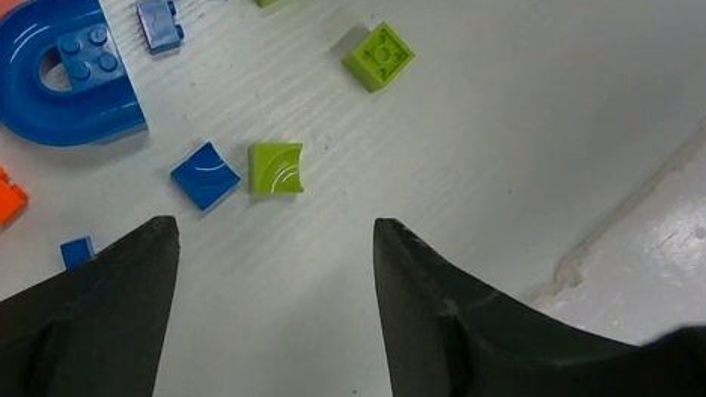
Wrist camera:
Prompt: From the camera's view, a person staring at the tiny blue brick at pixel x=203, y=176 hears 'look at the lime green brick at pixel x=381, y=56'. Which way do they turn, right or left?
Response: right

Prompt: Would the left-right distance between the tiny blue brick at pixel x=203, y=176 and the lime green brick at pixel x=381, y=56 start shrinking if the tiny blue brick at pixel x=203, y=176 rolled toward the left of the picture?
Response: no

